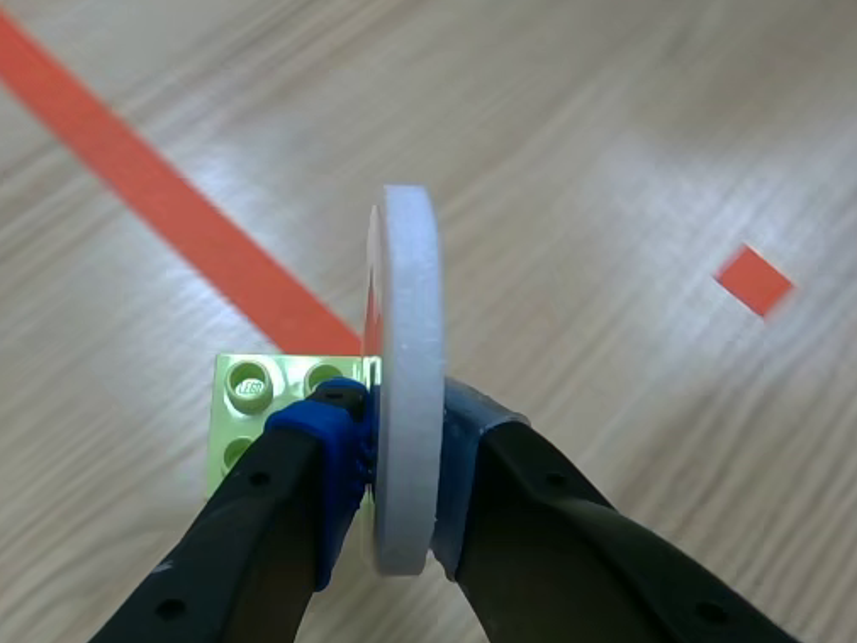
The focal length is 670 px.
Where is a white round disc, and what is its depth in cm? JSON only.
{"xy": [403, 329], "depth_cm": 11.1}
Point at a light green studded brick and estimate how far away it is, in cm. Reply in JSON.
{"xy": [255, 385], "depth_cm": 17.8}
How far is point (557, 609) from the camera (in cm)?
10.2
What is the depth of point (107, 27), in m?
0.240
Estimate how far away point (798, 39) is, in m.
0.250
